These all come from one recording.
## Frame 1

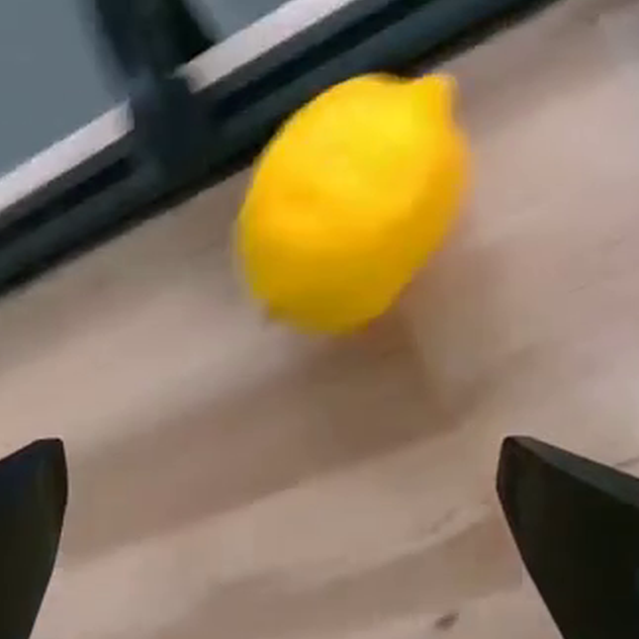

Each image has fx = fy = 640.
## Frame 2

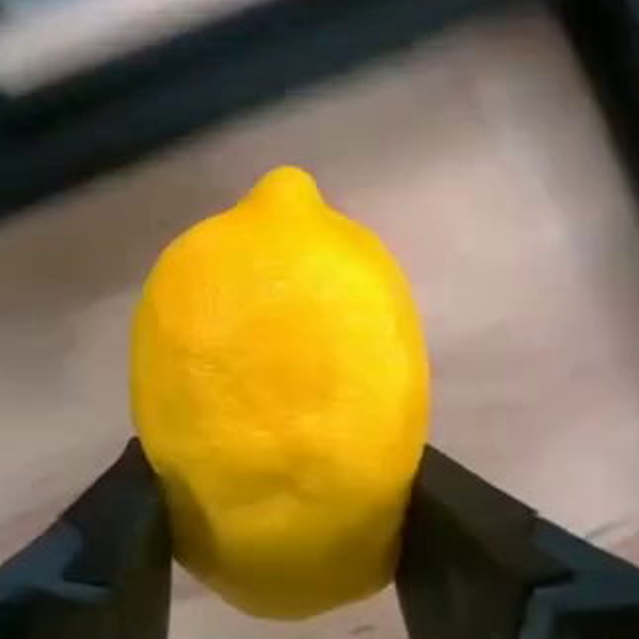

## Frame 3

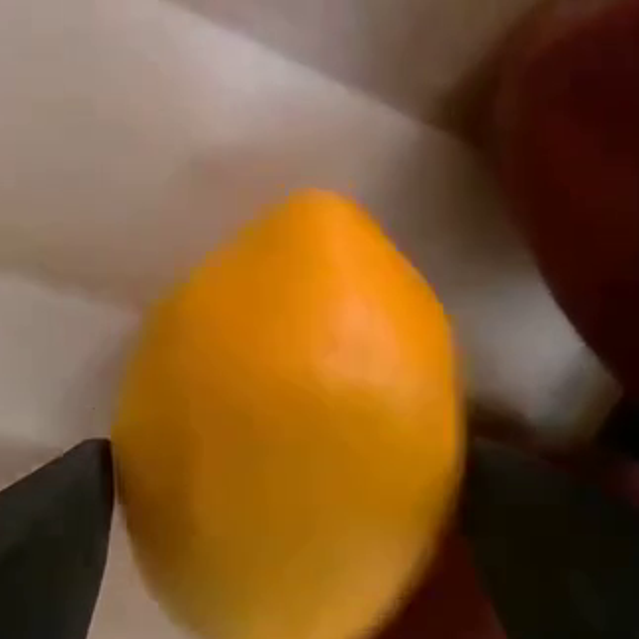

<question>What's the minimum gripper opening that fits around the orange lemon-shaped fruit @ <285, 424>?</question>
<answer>approximately 6.7cm</answer>
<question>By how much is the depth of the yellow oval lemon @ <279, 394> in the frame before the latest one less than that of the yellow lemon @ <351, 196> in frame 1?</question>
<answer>6.4cm</answer>
